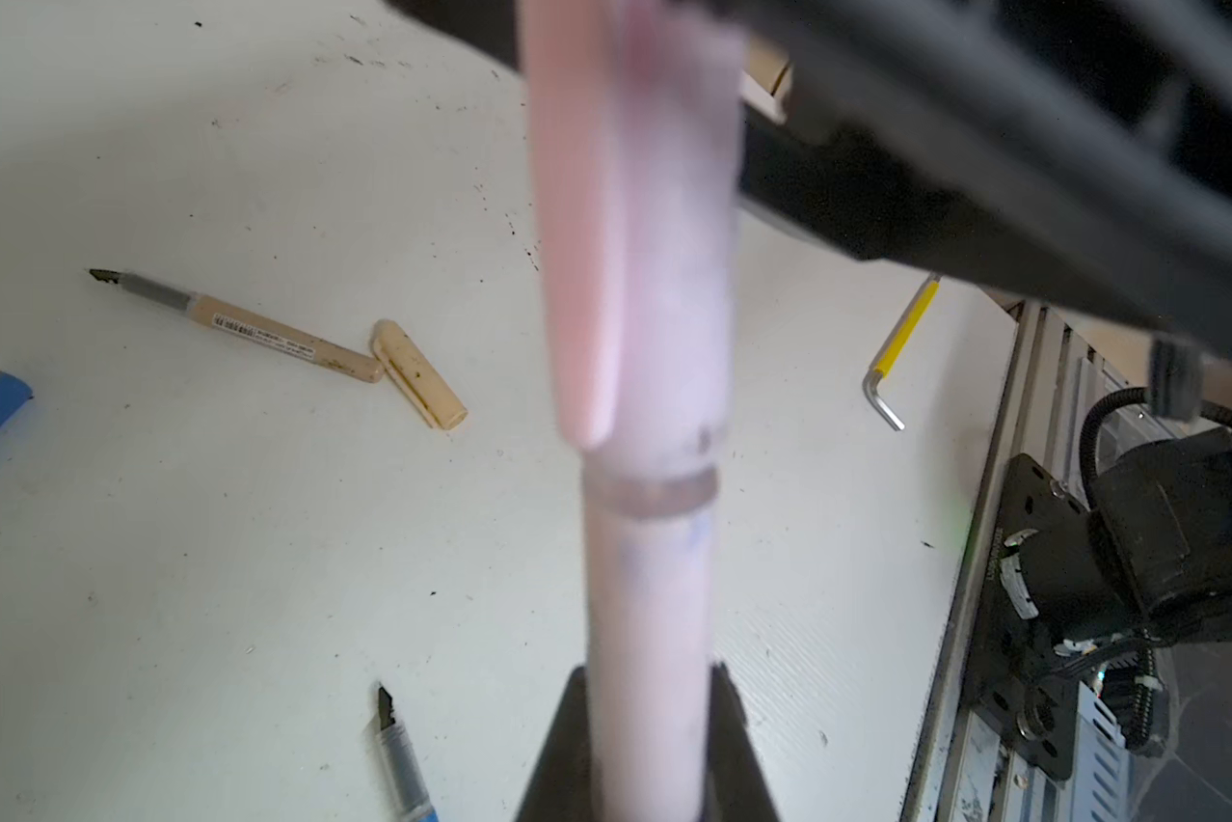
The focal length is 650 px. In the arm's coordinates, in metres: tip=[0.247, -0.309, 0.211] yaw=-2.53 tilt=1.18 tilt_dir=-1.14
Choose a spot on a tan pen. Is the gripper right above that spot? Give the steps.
Tan pen: at (209, 311)
Where the gripper would land: (421, 817)
Error right in the picture: about -0.127 m
Error up in the picture: about 0.169 m
Picture right, in the arm's axes = (cos(yaw), sin(yaw)) = (cos(-2.53), sin(-2.53)) = (-0.819, -0.574)
Picture up, in the arm's axes = (-sin(yaw), cos(yaw)) = (0.574, -0.819)
Move = error right * picture right + error up * picture up = -0.127 * (-0.819, -0.574) + 0.169 * (0.574, -0.819) = (0.201, -0.066) m
Goal = tip + move = (0.247, -0.309) + (0.201, -0.066) = (0.448, -0.375) m
Distance to move = sqrt(0.201^2 + (-0.066)^2) = 0.212 m
Lined up (within 0.02 m)? 0.212 >= 0.02, so no
